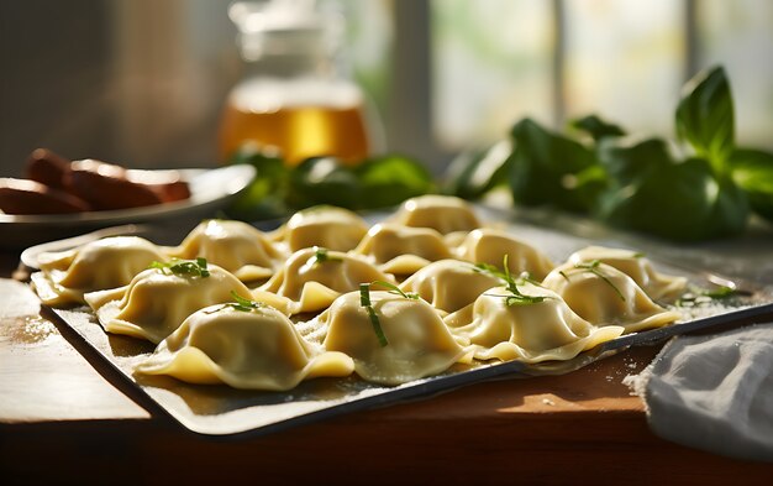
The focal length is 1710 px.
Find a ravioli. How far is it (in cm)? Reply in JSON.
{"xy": [242, 351], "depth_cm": 59.6}
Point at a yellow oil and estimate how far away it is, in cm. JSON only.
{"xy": [296, 120], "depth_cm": 98.3}
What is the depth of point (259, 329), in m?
0.603
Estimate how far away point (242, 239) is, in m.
0.739
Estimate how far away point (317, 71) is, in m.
1.015
